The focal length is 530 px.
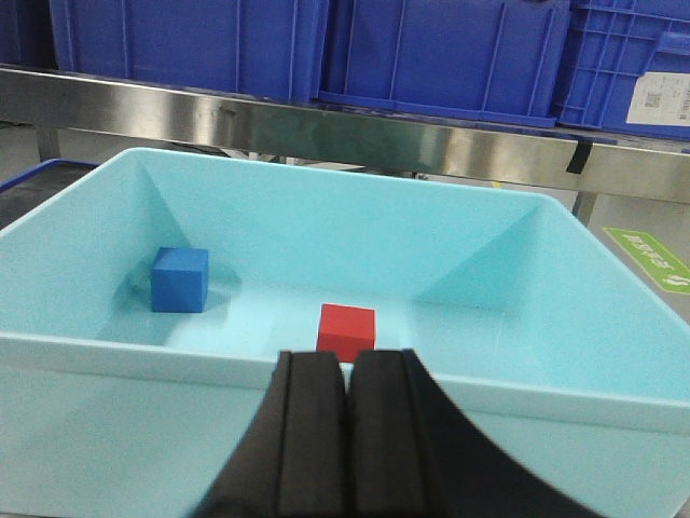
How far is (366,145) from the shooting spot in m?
0.615

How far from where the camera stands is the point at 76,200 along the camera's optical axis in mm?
308

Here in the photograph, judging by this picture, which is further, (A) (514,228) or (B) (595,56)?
(B) (595,56)

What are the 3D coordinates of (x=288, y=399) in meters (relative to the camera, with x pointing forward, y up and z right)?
(0.092, -0.028, -0.010)

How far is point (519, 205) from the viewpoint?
40.1cm

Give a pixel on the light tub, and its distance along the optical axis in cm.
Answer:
(107, 351), 18.0 cm

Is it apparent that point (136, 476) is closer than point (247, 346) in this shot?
Yes

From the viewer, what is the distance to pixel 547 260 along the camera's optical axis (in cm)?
38.1

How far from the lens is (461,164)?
62.5cm

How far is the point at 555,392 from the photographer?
7.36 inches

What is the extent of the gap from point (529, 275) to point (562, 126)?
19.18 inches

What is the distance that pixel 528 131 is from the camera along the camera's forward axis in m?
0.650

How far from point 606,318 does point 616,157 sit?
0.385 meters

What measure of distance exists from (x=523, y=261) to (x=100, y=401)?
31.7 centimetres

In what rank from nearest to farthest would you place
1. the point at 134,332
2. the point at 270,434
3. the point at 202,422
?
the point at 270,434 < the point at 202,422 < the point at 134,332

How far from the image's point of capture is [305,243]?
41.1 centimetres

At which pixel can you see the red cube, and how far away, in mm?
(347,328), 316 mm

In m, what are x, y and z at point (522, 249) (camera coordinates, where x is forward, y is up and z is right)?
(0.412, -0.008, 0.137)

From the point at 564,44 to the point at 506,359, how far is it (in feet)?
1.974
